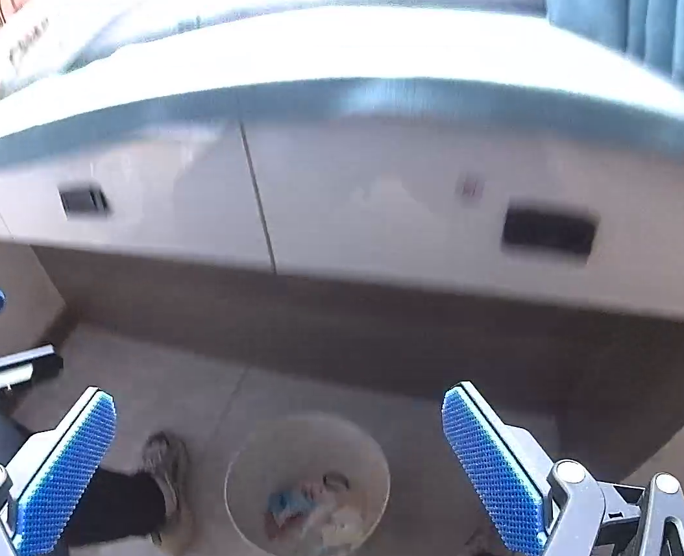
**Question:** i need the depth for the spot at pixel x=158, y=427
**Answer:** 87.0 cm

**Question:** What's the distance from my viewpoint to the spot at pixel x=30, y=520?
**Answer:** 5.4 cm

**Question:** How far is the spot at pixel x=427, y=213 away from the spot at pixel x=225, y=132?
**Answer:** 16.4 cm

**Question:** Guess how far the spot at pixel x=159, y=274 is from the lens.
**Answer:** 82.8 cm

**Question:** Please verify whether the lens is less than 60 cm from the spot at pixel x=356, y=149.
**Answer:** Yes

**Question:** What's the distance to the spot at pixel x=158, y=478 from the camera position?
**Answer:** 64.7 cm

